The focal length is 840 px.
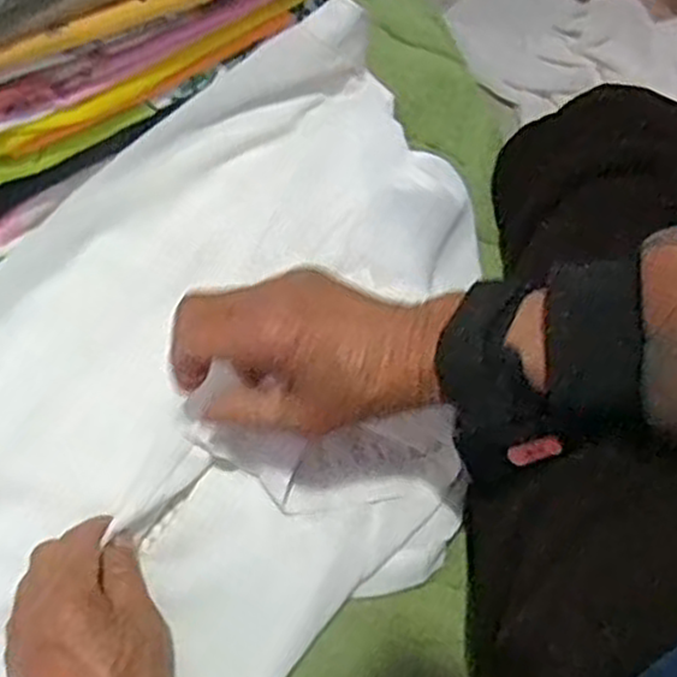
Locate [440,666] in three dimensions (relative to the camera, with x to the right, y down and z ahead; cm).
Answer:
(5.4, 17.5, 45.5)

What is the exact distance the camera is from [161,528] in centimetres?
45.4

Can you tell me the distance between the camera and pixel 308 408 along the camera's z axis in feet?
1.191

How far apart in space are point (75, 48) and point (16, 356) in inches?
6.72

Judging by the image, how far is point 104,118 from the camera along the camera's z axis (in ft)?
1.544

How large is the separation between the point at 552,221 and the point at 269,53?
196 millimetres

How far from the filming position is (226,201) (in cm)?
49.3

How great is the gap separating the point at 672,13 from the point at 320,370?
88.1cm

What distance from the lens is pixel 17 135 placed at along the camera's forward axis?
447mm

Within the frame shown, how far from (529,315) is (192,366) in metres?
0.149

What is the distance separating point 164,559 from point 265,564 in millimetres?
55

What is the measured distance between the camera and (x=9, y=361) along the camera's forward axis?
0.466 meters

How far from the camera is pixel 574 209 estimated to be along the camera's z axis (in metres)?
0.435

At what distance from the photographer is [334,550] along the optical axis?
442mm

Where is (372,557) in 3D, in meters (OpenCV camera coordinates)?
(0.018, 0.115, 0.446)

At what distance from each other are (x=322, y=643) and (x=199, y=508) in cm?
9.7

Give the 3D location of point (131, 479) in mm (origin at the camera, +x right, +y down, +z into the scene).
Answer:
(-110, 74, 445)

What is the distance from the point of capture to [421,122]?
544mm
